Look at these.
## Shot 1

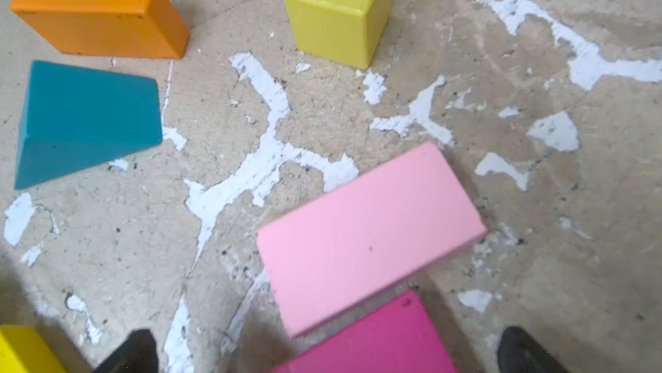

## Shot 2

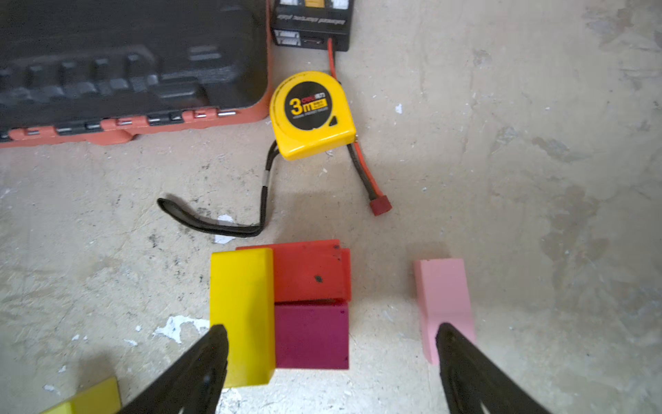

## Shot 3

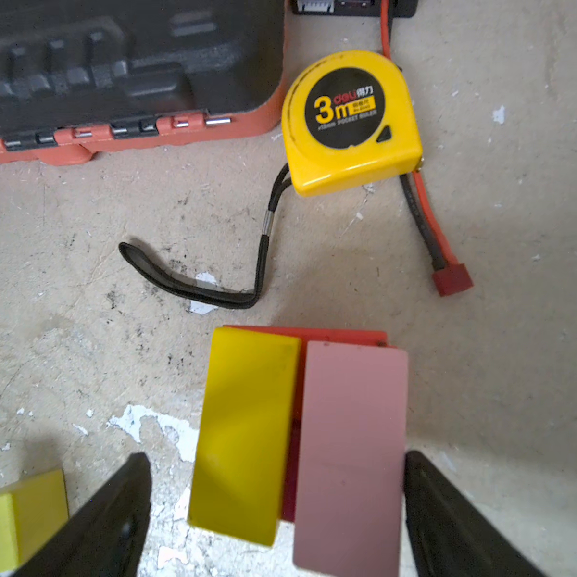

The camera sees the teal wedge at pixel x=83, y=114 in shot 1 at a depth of 13.4cm.
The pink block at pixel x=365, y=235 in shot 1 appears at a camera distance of 10.9cm.
